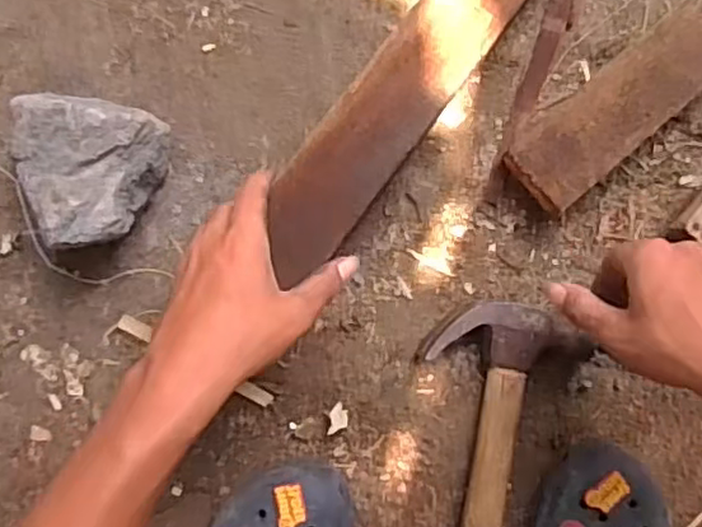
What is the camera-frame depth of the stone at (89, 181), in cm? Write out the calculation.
Opposite edges: (9, 154), (170, 154)
Physical size across the line of sight ≈ 10.7 cm
Size in the image = 170 − 9 = 161 px
Focal length ≈ 730 px
Depth = focal length × physical size / size in the image = 730 × 10.7 / 161 = 48.5 cm
